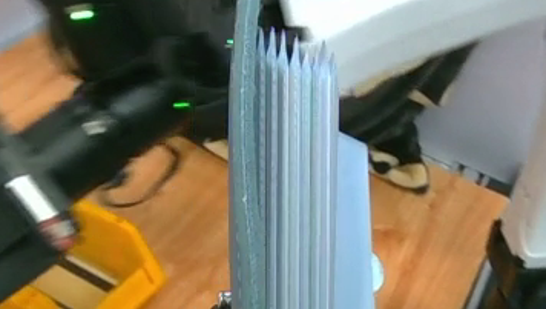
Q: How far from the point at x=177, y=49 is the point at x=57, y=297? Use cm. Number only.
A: 34.6
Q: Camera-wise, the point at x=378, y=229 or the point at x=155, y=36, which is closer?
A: point at x=155, y=36
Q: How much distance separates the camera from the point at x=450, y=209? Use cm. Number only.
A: 83.3
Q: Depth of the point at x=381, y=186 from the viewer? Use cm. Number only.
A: 84.9
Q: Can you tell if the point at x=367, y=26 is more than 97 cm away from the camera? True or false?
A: false
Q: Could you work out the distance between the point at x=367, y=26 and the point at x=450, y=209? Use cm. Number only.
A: 48.8
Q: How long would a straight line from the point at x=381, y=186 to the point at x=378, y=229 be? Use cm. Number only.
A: 7.8
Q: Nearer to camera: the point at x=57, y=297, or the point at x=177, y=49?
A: point at x=177, y=49
